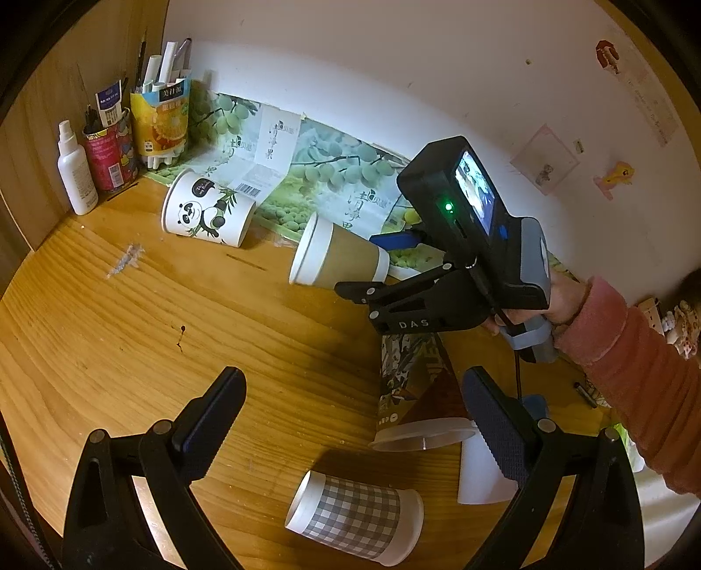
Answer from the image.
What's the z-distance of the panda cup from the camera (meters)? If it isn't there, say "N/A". 0.216 m.
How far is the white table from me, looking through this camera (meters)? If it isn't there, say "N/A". N/A
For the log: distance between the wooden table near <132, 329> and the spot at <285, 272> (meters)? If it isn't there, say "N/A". 0.170 m.
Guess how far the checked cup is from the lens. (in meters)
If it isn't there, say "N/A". 0.129 m.
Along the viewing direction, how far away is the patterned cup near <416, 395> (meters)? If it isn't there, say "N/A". 0.180 m.
